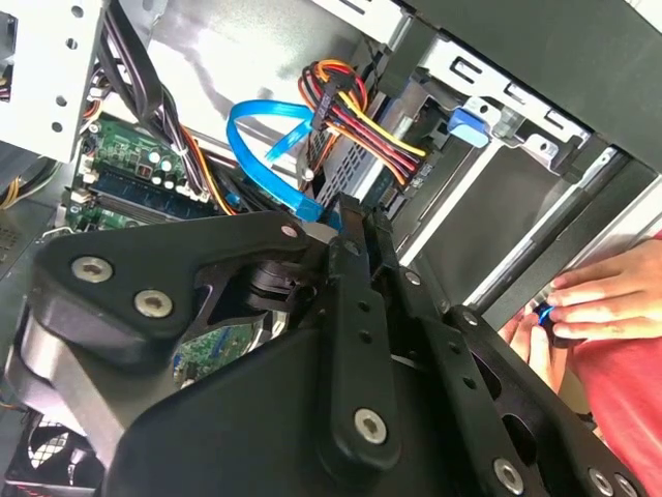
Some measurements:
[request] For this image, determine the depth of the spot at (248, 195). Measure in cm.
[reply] approximately 27.6 centimeters
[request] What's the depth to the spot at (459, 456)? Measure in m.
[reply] approximately 0.071 meters
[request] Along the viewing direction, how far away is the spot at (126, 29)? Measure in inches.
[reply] approximately 6.4 inches
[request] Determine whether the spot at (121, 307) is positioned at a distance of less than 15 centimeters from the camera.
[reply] yep
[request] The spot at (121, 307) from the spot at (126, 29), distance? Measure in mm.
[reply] approximately 143 millimeters
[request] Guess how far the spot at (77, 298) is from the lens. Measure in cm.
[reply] approximately 6.6 centimeters
